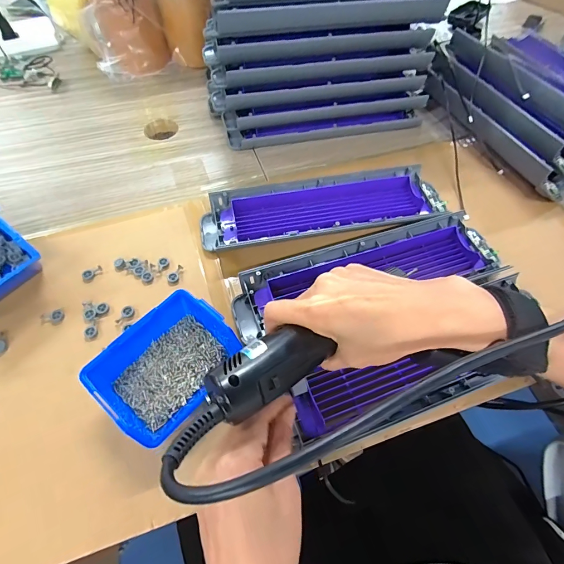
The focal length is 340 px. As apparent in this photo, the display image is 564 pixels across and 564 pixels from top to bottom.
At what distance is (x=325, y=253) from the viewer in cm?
36.0

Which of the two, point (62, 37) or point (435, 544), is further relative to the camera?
point (62, 37)

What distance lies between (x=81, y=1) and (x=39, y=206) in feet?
1.209

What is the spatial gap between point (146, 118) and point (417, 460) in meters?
0.632

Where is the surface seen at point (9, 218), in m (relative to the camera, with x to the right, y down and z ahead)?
(-0.336, -0.078, 0.417)

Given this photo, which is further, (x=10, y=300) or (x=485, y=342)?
(x=10, y=300)

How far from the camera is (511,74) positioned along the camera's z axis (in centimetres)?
45.6

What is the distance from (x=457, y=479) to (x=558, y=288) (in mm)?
267

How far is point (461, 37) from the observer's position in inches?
21.37

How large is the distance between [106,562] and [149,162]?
2.788 ft

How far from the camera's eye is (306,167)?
1.577 feet

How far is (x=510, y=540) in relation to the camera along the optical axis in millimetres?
384

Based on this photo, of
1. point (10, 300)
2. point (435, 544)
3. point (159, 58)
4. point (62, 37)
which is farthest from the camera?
point (62, 37)

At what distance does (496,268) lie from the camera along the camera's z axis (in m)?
0.352

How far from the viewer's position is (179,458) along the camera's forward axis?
169 mm

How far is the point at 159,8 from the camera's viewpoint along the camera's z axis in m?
0.565

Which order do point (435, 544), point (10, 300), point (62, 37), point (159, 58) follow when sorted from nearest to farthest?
point (10, 300), point (435, 544), point (159, 58), point (62, 37)

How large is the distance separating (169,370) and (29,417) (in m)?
0.132

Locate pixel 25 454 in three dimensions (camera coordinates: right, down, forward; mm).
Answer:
(-219, 147, 288)

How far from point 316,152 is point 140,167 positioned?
0.825 feet

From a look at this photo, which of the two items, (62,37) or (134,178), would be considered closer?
(134,178)

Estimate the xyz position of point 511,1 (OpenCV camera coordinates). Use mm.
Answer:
(612, -747, 903)

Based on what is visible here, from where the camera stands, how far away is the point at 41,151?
0.488 m
